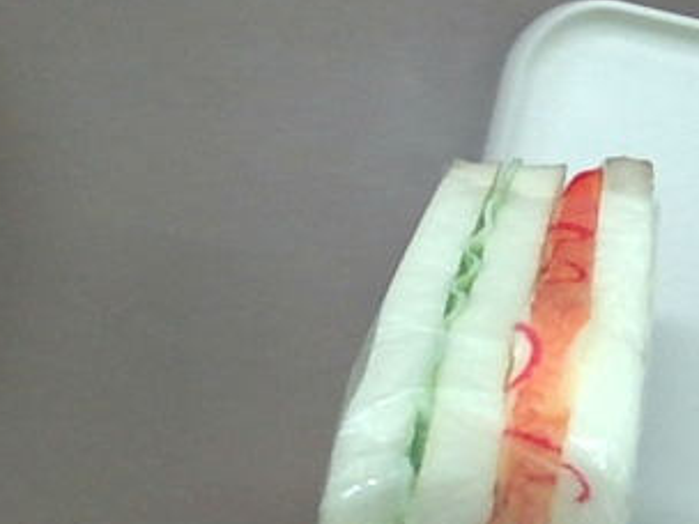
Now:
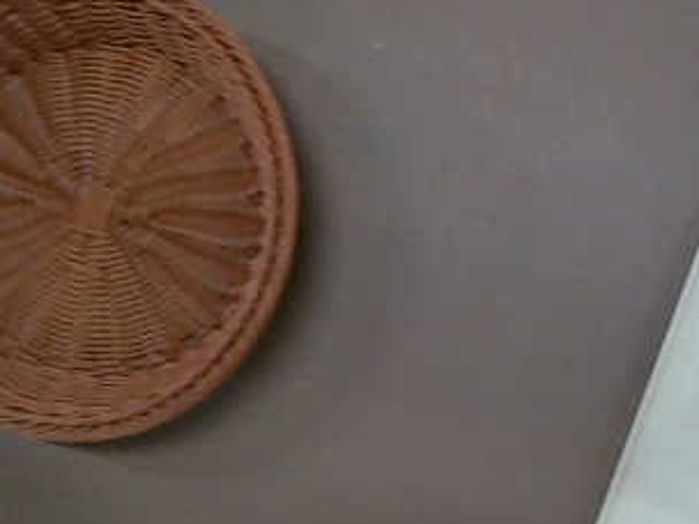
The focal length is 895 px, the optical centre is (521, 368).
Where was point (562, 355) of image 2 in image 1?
[304, 307]
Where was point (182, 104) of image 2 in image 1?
out of view
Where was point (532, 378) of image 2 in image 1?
[260, 352]
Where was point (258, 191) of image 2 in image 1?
out of view
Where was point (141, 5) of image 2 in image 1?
out of view
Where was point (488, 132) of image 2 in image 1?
out of view
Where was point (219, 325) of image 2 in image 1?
out of view
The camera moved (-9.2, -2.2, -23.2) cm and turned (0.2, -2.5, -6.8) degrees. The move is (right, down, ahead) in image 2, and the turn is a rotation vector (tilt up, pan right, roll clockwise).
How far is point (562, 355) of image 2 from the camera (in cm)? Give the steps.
In image 1: (304, 307)
Lens distortion: small
Corrected for the turn = (304, 307) rotated by (-0.2, 2.5, 6.8) degrees = (353, 288)
Disparity in x = 353 − 562 = -209 px
Pixels from centre = 353 − 521 = -168 px
Depth = (focal length × move right − pixels from centre × move ahead) / disparity = (895 × (-9.2) − (-168) × (-23.2)) / (-209) = (-8234 − 3897.6) / (-209) = -12131.6 / (-209) = 58.0 cm
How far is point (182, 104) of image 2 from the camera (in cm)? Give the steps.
In image 1: out of view, so can't triangulate
Depth ≈ 57.7 cm
